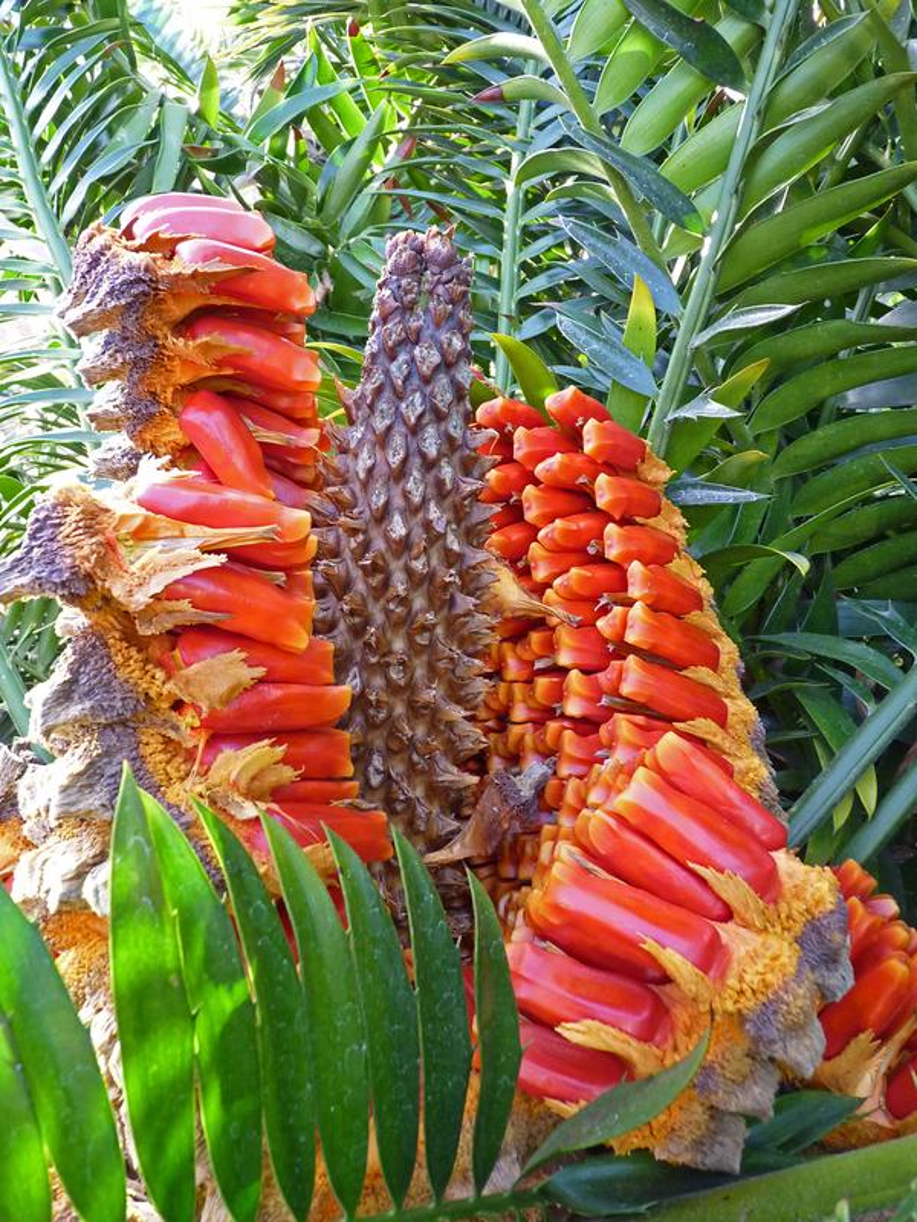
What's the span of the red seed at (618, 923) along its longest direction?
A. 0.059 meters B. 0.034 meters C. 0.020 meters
A.
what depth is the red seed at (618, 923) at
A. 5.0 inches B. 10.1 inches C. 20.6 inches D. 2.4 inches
C.
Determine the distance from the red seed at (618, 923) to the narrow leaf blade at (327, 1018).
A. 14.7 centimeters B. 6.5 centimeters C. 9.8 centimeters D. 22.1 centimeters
C.
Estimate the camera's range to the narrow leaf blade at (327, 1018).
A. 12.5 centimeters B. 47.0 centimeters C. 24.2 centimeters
B.
